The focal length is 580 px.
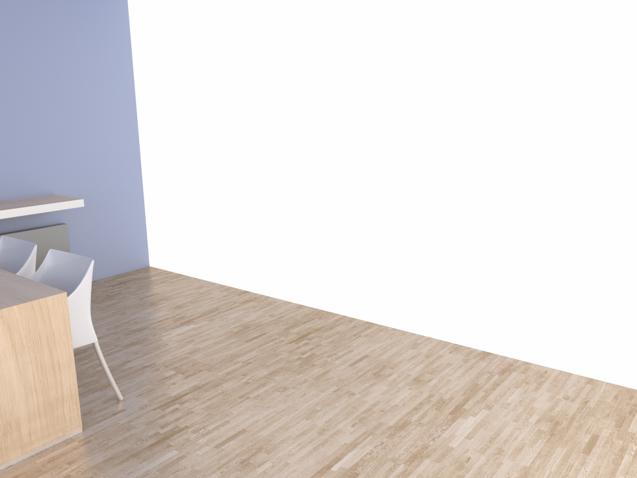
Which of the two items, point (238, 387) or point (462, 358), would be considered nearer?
point (238, 387)

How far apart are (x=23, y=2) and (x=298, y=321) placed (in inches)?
131

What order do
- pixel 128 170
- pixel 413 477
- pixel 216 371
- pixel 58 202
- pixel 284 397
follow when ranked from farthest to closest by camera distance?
pixel 128 170, pixel 58 202, pixel 216 371, pixel 284 397, pixel 413 477

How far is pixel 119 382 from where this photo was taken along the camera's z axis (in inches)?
132

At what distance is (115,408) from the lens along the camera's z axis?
10.0 feet

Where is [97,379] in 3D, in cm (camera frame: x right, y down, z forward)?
(-129, 82, 339)

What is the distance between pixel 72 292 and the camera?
2.89m

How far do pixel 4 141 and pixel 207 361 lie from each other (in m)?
2.58

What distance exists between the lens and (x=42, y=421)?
105 inches

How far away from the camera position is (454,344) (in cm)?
380

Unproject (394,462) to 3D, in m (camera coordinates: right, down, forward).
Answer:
(0.34, 0.99, 2.55)

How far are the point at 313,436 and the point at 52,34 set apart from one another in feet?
13.1

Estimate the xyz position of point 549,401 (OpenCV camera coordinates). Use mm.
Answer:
(1223, 860, 3044)

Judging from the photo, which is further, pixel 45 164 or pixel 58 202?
pixel 45 164

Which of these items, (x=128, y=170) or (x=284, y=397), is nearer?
(x=284, y=397)

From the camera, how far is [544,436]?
8.95ft

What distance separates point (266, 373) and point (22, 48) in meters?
3.32

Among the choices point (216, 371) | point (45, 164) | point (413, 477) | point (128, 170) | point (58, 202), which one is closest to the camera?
point (413, 477)

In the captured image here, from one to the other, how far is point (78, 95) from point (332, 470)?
4010 mm

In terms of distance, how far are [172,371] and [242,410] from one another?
0.67 meters

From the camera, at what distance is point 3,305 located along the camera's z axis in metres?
2.50

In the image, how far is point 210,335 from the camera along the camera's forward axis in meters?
4.02

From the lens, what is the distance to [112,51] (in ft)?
17.1
